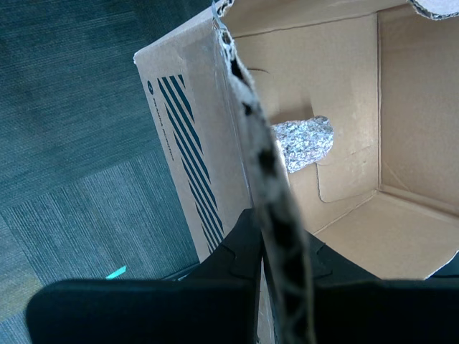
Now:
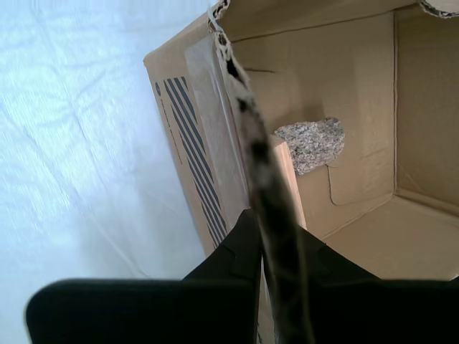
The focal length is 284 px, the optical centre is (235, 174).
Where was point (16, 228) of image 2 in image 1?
out of view
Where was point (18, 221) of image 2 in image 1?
out of view
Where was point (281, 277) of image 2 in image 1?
on the gripper
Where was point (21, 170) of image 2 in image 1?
out of view
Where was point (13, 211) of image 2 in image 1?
out of view
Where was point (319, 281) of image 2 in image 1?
on the gripper
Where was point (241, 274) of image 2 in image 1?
on the gripper
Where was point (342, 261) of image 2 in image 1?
on the gripper
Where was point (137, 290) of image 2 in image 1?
on the gripper
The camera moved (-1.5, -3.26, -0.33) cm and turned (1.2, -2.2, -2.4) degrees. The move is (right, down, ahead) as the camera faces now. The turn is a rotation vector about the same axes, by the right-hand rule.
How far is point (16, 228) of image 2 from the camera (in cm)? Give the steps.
In image 1: out of view, so can't triangulate
Depth: about 22.0 cm
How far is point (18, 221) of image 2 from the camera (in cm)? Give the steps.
In image 1: out of view, so can't triangulate
Depth: about 21.9 cm
